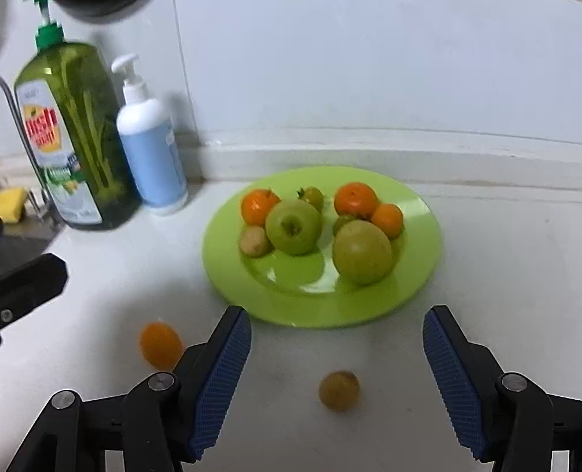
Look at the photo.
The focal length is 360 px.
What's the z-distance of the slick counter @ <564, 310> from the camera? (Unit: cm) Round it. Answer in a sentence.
From the viewpoint of this photo, the slick counter @ <564, 310> is 24 centimeters away.
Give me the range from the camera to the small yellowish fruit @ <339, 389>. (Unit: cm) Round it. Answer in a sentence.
The small yellowish fruit @ <339, 389> appears at a camera distance of 21 centimeters.
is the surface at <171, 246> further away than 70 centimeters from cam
no
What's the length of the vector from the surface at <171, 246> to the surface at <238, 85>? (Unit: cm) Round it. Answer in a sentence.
The straight-line distance between the surface at <171, 246> and the surface at <238, 85> is 20 centimeters.
